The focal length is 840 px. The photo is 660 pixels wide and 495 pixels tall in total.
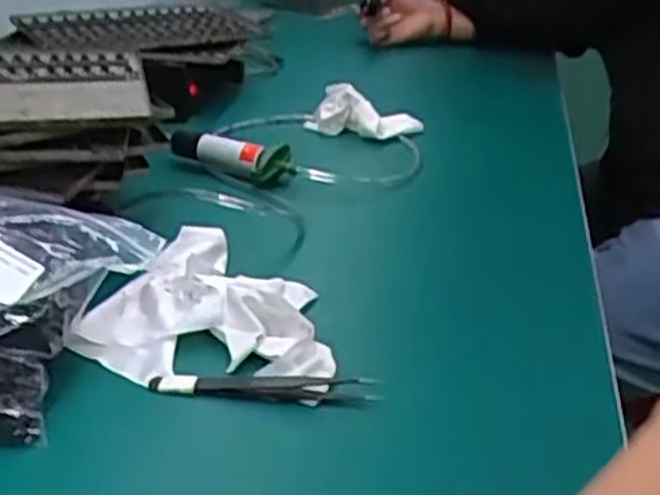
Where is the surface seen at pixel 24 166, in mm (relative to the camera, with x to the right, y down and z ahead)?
(-194, -52, 545)

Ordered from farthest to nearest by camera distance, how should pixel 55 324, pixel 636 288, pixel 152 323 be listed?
1. pixel 636 288
2. pixel 152 323
3. pixel 55 324

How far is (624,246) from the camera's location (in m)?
0.94

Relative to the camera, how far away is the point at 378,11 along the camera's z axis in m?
1.11

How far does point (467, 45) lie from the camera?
3.838 feet

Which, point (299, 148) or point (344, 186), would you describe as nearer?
point (344, 186)

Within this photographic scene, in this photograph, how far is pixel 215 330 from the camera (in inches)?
19.83

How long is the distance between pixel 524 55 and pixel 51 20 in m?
0.62

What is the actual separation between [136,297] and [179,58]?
1.310 ft

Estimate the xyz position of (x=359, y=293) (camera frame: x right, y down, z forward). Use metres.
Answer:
(0.029, 0.046, 0.837)

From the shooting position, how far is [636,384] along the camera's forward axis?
948 millimetres

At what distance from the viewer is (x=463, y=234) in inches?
39.08

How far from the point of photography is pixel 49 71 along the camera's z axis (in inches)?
25.17

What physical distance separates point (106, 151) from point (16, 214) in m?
0.07

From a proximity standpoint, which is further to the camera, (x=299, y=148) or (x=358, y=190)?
(x=299, y=148)

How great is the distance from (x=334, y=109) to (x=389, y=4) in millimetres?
333

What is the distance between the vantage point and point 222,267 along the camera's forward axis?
23.04 inches

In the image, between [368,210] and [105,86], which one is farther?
[368,210]

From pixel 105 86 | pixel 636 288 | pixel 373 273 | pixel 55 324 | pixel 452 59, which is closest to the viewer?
pixel 55 324

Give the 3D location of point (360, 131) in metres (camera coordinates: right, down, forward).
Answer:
(0.031, -0.115, 0.836)

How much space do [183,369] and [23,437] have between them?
9.2 centimetres

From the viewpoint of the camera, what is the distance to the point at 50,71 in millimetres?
642

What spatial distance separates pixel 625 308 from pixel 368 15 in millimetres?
509
